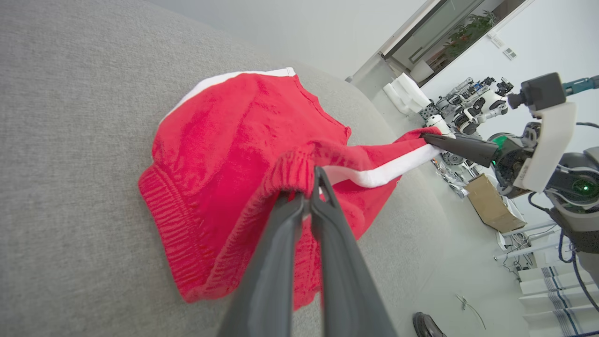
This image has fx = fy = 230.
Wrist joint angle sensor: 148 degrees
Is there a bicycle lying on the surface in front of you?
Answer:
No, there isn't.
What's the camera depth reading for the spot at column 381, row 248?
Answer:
About 293 millimeters
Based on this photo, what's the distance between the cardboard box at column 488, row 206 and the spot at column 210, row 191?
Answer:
About 2755 millimeters
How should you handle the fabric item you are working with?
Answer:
Grip it gently by an edge and move slowly so it doesn't stretch or snag.
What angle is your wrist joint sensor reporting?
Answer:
My wrist joint sensor reads 148 degrees.
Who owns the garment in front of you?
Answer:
I can't tell from the photo.
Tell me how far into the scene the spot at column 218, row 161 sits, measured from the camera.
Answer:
About 189 millimeters
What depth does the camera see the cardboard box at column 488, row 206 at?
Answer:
About 2140 millimeters
